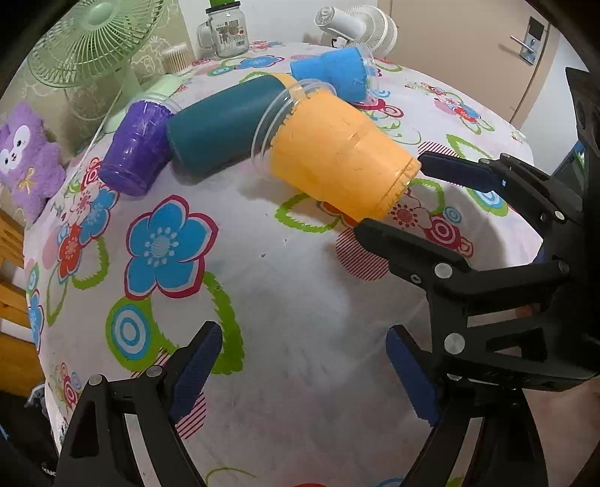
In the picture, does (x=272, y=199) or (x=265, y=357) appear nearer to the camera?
(x=265, y=357)

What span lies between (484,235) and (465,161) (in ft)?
0.224

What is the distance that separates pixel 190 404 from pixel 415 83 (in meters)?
0.445

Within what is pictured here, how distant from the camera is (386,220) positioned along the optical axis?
0.491 ft

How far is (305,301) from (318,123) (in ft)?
0.316

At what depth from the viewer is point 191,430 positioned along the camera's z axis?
99 mm

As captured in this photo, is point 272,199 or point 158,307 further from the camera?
point 272,199

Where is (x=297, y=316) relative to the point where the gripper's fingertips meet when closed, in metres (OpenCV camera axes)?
(-0.002, -0.004, -0.004)

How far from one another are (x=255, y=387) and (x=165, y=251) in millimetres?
111

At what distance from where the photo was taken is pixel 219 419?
0.337 ft

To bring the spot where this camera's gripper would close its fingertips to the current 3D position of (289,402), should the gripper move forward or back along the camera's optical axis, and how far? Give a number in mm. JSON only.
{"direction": "back", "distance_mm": 23}

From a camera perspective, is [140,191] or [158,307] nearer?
[158,307]

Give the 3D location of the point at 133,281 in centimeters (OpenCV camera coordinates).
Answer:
(-12.6, 1.5, 13.8)

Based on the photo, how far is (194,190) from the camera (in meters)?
0.167

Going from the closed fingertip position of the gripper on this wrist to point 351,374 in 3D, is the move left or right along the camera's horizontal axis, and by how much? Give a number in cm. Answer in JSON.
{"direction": "right", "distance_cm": 2.7}

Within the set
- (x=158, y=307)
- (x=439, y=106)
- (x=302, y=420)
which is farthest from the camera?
(x=439, y=106)

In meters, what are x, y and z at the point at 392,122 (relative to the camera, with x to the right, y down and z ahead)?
(0.095, -0.146, 0.197)

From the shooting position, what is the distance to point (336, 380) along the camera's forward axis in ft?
0.366

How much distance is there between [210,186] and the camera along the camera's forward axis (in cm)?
16.8

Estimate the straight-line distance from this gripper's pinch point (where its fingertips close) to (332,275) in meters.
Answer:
0.032

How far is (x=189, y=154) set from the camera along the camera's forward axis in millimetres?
138

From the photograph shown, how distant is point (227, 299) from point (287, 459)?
0.335ft

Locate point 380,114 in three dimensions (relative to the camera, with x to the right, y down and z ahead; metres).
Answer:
(0.085, -0.160, 0.203)

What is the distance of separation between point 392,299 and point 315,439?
93 mm

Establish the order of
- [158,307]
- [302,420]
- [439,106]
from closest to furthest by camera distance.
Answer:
[302,420], [158,307], [439,106]

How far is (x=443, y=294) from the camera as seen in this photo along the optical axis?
7.2cm

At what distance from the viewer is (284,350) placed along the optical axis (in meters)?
0.119
